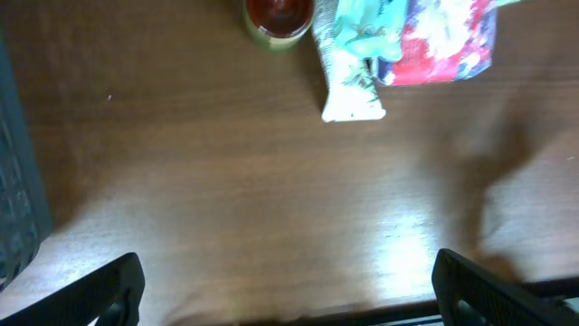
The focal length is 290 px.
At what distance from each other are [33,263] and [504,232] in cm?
66.4

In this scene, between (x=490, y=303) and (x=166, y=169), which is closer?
(x=490, y=303)

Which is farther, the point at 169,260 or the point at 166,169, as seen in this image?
the point at 169,260

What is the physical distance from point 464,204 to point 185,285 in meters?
0.415

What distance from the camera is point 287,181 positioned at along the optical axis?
1.274 feet

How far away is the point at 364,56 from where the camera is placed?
0.985ft

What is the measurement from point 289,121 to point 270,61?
76 millimetres

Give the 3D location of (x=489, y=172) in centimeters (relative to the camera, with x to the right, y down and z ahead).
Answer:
(28.4, 1.2, 41.4)

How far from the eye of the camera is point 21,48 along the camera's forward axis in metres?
0.322

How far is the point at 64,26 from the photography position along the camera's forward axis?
321 mm

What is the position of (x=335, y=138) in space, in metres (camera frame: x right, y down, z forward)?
(0.058, -0.033, 0.381)

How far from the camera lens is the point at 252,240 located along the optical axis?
40.3 centimetres

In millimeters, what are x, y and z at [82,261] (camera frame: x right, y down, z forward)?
(-276, 129, 386)

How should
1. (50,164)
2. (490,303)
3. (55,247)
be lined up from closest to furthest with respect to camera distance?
(490,303) → (50,164) → (55,247)

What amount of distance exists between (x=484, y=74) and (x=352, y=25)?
21.7 cm

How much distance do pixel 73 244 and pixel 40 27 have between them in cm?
26.1

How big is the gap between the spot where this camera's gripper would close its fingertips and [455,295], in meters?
0.049

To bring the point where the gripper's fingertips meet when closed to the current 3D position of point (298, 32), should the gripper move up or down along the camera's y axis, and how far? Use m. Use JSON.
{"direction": "up", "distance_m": 0.155}

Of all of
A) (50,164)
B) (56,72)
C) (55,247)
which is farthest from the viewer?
(55,247)

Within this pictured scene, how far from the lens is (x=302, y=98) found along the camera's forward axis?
36.5cm

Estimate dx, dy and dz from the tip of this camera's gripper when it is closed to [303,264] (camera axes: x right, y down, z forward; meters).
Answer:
(0.020, 0.111, 0.325)

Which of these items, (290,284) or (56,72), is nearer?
(56,72)

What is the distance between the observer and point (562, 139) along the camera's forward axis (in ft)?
1.356

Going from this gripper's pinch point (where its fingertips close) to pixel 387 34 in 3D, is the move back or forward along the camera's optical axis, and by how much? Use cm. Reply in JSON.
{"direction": "forward", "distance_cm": 18.9}

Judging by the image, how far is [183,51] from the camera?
0.339 metres

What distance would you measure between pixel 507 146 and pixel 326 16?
31.6 cm

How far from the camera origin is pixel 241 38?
1.123 ft
